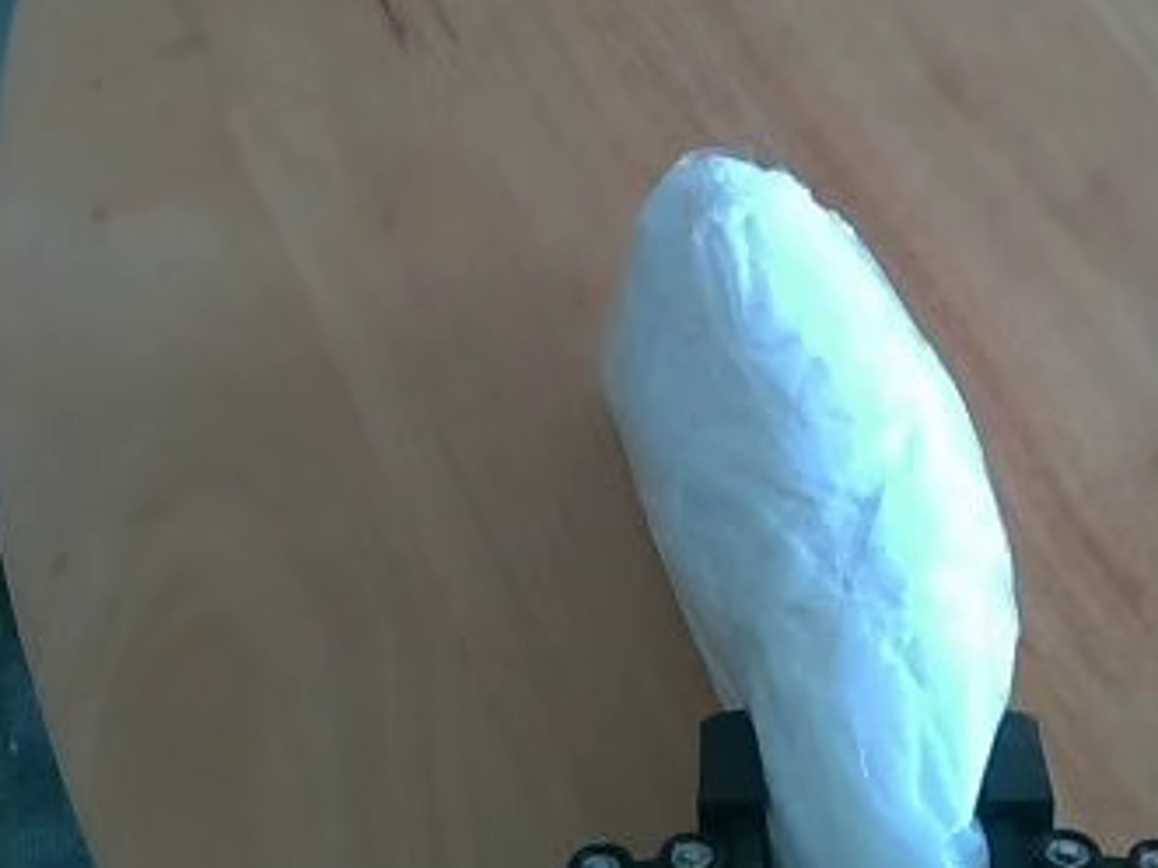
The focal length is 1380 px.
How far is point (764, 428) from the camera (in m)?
0.166
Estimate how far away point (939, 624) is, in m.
0.157
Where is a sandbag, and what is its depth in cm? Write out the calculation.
Pixel: (820, 547)
Opposite edges: (688, 621), (1004, 530)
Size in pixels = sqrt((1004 - 688)**2 + (621 - 530)**2) = 329 px
True size ~ 4.1 cm
Depth = focal length * true size / size in pixels = 1380 * 4.1 / 329 = 17.2 cm
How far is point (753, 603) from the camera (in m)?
0.163
